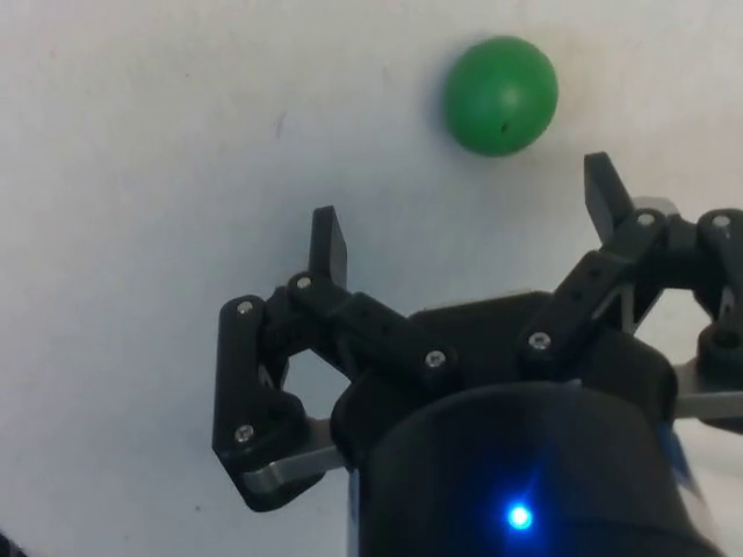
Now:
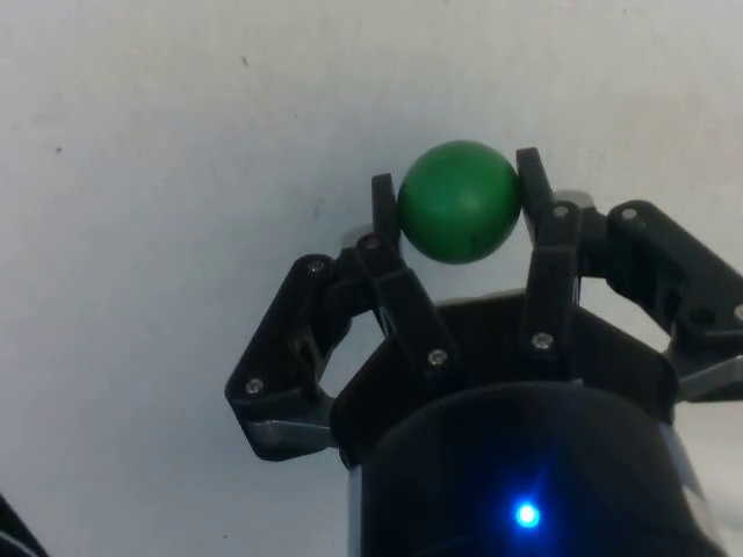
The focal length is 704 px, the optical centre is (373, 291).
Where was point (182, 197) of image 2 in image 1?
[109, 112]
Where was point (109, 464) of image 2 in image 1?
[60, 431]
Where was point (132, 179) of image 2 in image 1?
[44, 89]
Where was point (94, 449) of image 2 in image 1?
[41, 415]
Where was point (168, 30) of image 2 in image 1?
out of view
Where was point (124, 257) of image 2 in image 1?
[46, 189]
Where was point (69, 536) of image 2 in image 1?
[25, 507]
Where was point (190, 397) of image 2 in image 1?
[145, 355]
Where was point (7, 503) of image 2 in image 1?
out of view
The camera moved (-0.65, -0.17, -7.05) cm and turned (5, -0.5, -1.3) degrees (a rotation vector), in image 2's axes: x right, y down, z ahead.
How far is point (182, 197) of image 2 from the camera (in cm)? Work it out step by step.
Match in image 1: (109, 112)
Lens distortion: small
Corrected for the turn = (109, 112) rotated by (-5, 0.5, 1.3) degrees = (124, 171)
Disparity in x = 124 - 182 = -58 px
Pixels from centre = 124 - 373 = -249 px
Depth = (focal length · move right - pixels from centre · move ahead) / disparity = (704 · (-0.65) - (-249) · (-7.05)) / (-58) = (-457.6 - 1755.45) / (-58) = -2213.05 / (-58) = 38.2 cm
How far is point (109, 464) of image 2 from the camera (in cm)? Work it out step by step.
Match in image 1: (60, 431)
Lens distortion: small
Corrected for the turn = (60, 431) rotated by (-5, 0.5, 1.3) degrees = (57, 488)
Disparity in x = 57 - 109 = -52 px
Pixels from centre = 57 - 373 = -316 px
Depth = (focal length · move right - pixels from centre · move ahead) / disparity = (704 · (-0.65) - (-316) · (-7.05)) / (-52) = (-457.6 - 2227.8) / (-52) = -2685.4 / (-52) = 51.6 cm
